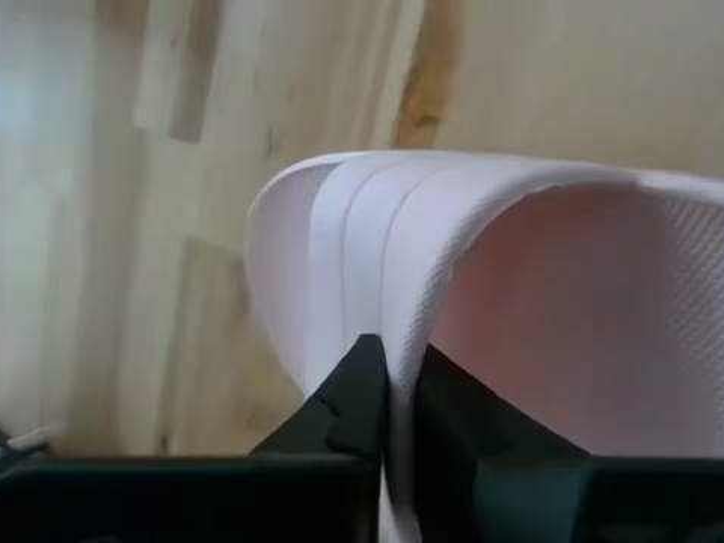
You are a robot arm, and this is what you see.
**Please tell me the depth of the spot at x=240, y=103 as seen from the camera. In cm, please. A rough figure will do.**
Somewhere near 21 cm.

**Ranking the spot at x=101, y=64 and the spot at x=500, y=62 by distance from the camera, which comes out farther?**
It's the spot at x=101, y=64.

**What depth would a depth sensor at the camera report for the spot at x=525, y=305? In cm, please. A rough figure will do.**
I'd say 13 cm.

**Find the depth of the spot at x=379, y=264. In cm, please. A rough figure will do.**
It's about 11 cm away.

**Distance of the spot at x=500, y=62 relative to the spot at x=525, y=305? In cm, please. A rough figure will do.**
My estimate is 8 cm.

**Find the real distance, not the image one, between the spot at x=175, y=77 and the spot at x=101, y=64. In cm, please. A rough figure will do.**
Approximately 5 cm.

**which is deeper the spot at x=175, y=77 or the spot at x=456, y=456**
The spot at x=175, y=77 is the more distant one.

